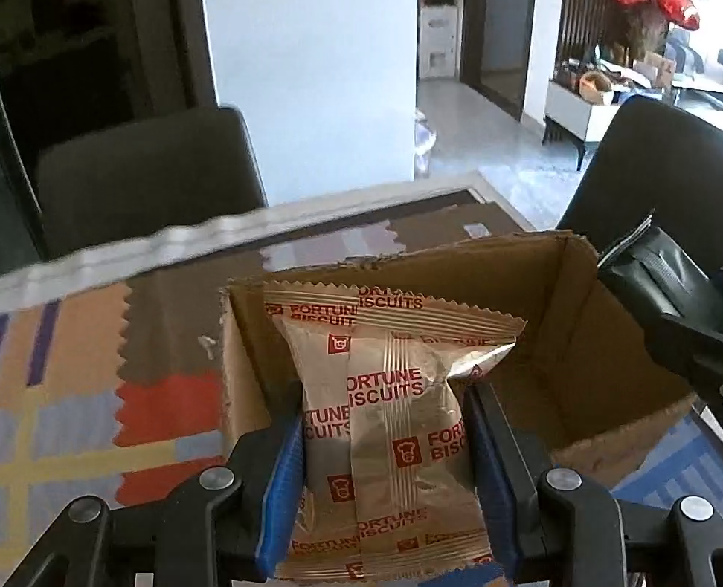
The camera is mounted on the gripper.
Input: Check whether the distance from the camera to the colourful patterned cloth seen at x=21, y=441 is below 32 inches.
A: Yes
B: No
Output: A
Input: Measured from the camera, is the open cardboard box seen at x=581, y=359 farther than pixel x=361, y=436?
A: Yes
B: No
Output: A
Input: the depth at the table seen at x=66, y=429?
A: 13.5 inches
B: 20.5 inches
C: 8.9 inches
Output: A
